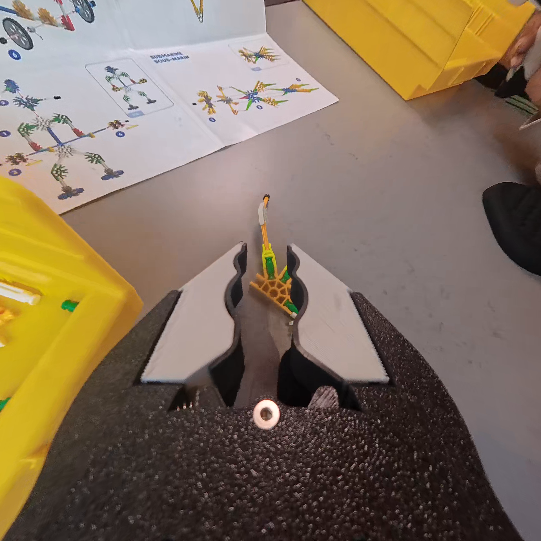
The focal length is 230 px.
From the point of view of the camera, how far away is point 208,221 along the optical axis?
0.608ft

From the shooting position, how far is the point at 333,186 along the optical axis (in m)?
0.237

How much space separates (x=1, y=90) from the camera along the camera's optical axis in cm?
18.3

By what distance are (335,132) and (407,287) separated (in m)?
0.200

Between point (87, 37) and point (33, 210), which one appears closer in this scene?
point (33, 210)

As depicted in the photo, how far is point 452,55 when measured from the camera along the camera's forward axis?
403 mm

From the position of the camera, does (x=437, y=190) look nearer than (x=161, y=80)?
No

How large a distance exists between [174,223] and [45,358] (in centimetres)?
11.5

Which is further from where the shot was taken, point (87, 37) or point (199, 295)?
point (87, 37)

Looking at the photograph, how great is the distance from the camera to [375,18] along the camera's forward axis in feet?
1.037

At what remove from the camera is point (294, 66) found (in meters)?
0.308

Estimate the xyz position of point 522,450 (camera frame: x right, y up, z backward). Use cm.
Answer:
(19.3, -13.8, -17.4)

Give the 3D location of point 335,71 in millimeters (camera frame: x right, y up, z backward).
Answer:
(95, 290, -331)

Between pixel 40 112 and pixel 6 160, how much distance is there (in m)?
0.054

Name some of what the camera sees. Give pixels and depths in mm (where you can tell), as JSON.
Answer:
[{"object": "grey worktop", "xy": [380, 234], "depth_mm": 227}, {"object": "folded instruction sheet", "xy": [175, 96], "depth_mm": 230}, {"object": "yellow bin", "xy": [58, 292]}]

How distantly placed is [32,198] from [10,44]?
0.822 ft

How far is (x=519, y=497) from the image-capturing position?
16.0 cm

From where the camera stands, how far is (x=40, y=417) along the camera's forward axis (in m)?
0.079
